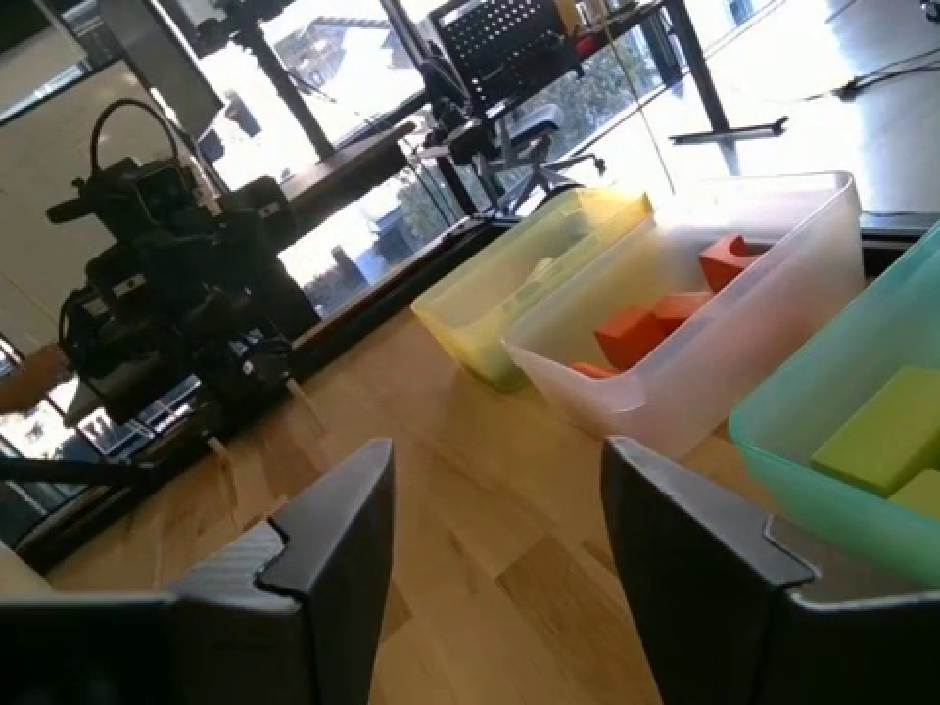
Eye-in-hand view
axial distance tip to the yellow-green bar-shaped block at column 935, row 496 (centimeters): 8.4
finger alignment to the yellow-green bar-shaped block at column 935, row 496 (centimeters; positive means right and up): [15.3, -6.2]
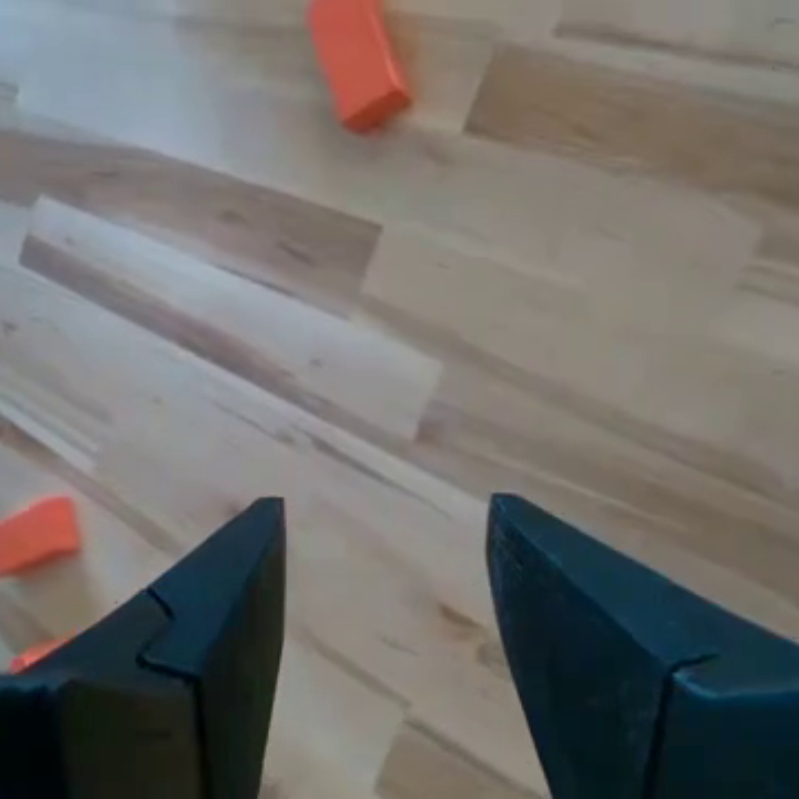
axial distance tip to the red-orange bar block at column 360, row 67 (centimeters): 23.8
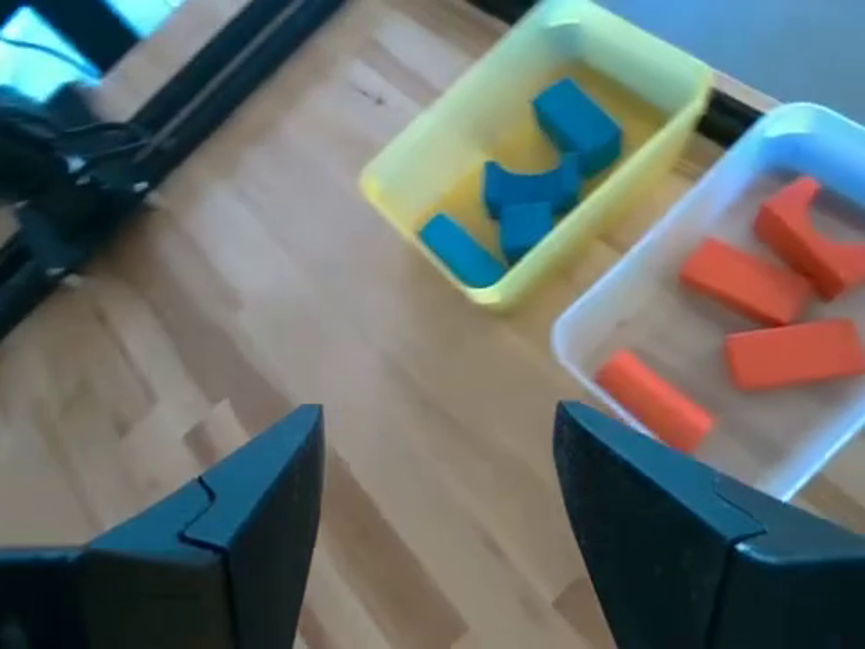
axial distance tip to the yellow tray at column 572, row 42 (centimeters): 35.1
